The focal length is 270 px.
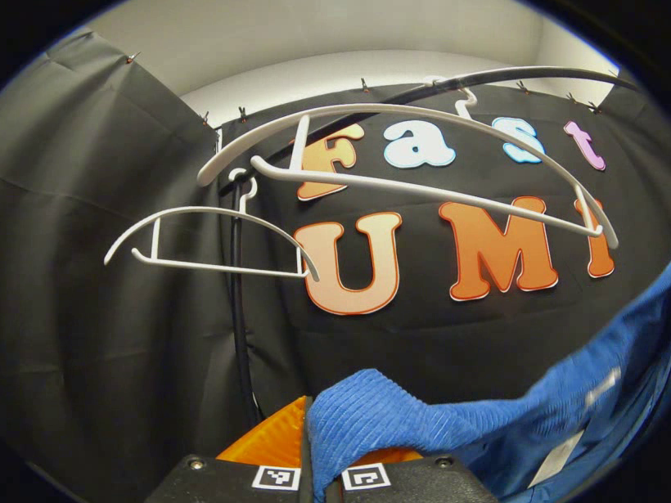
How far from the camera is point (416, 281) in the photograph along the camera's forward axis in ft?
2.324

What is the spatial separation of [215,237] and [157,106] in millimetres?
578

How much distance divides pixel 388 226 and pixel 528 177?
518 millimetres

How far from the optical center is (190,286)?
680 mm

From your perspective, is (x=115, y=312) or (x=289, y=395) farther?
(x=289, y=395)

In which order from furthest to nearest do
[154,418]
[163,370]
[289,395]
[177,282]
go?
[289,395], [177,282], [163,370], [154,418]

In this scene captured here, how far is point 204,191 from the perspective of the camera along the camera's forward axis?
82.7 cm

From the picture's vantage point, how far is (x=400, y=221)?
736 mm

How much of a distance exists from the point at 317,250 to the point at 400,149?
17.89 inches

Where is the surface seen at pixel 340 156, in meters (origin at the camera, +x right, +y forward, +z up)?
(0.018, 0.796, 0.348)

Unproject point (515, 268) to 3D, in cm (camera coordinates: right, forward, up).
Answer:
(52.2, 62.9, -4.4)

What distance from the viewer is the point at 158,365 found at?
47.5 cm

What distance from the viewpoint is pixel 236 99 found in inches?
52.16

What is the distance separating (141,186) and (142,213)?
87 millimetres

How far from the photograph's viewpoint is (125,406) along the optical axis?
1.067ft

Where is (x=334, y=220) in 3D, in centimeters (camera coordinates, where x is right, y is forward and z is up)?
(-0.3, 78.6, 10.7)

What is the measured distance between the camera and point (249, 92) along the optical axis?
1.315 meters

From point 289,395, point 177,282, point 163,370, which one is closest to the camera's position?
point 163,370

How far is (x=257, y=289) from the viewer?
0.833 m

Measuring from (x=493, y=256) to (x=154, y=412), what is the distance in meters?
1.005

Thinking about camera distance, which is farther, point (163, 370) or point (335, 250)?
point (335, 250)

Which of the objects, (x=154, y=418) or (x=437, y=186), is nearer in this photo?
(x=154, y=418)

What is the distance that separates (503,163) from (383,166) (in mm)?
400
